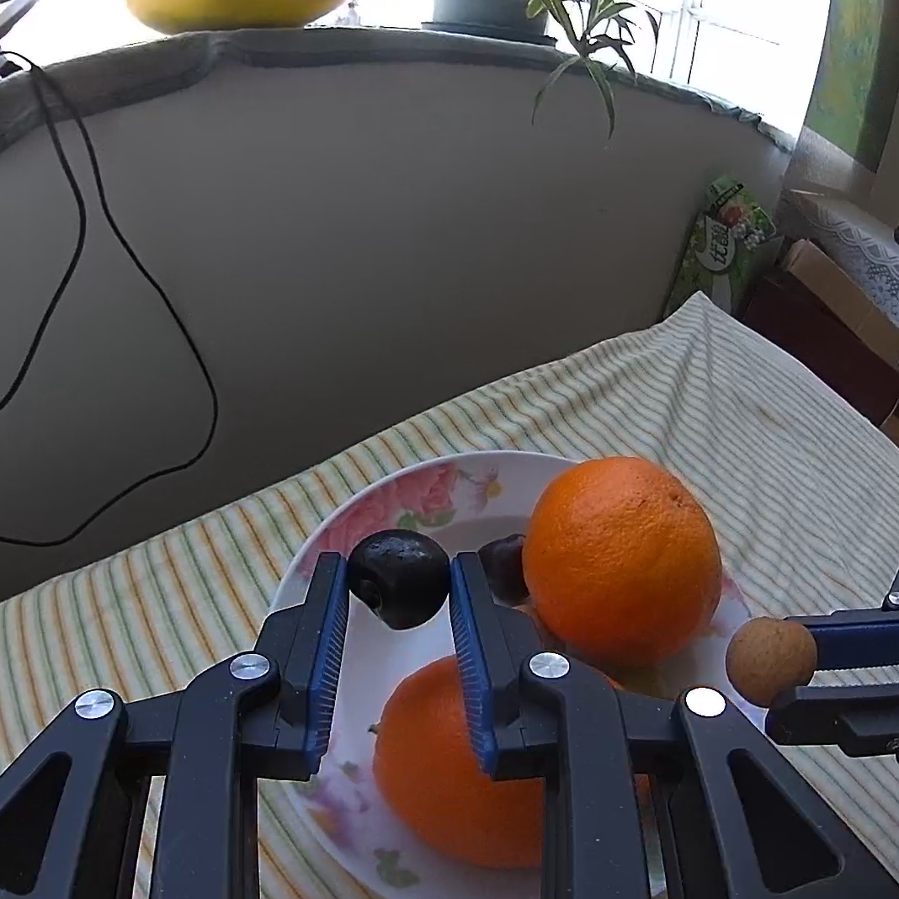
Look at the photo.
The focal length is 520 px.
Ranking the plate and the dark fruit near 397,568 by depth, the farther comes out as the plate.
